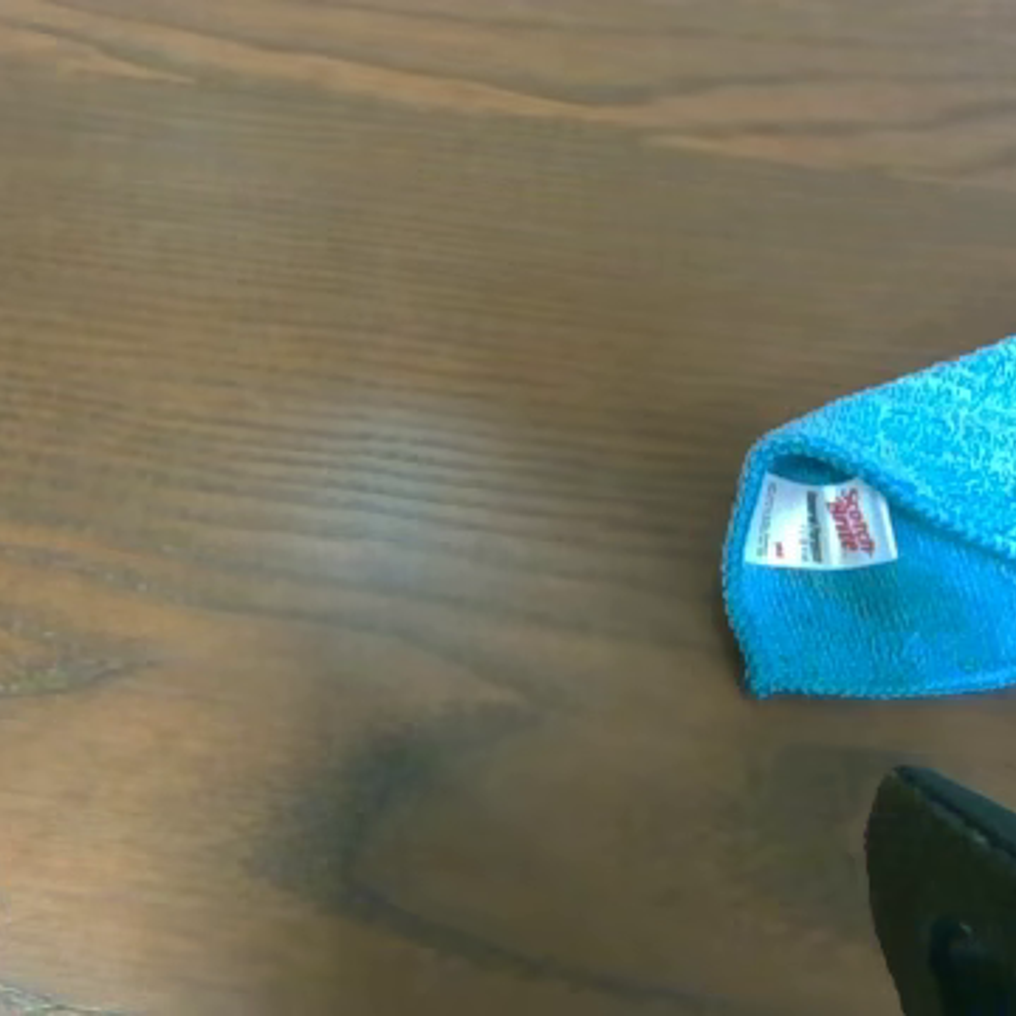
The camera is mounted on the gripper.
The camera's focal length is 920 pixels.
Operator: I'd like to know the width of the white label. Give it in millimeters.
Robot: 19
Operator: From where this photo was taken, how far away is the white label in millimeters?
Robot: 201
Operator: How much does the white label measure along its longest side in millimeters?
Robot: 29
